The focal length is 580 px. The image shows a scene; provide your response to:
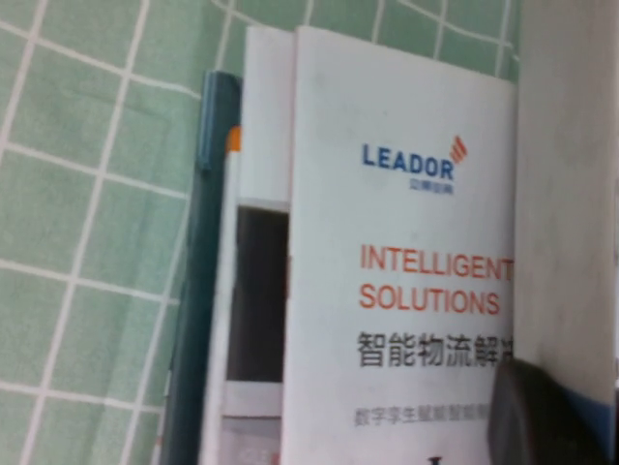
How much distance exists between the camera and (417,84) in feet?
0.634

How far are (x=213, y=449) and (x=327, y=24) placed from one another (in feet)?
0.773

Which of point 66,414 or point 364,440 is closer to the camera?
point 364,440

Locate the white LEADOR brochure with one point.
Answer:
[405, 291]

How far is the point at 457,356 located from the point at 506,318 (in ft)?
0.073

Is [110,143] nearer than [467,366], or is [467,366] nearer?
[467,366]

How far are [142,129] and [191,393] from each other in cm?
13.3

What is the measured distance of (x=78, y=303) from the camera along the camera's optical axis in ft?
0.865

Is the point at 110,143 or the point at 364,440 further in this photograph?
the point at 110,143

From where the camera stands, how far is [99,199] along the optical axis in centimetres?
27.3

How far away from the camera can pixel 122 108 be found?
282 millimetres

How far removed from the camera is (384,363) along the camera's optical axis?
6.99 inches

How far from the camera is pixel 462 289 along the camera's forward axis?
18.8 cm

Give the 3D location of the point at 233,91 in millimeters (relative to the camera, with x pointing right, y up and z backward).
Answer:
(-29, 63, -248)

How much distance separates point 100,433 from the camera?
0.261 m

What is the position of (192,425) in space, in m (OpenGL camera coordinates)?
(-0.041, -0.070, -0.220)

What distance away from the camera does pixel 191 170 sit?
0.958 feet

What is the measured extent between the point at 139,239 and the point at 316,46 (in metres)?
0.136
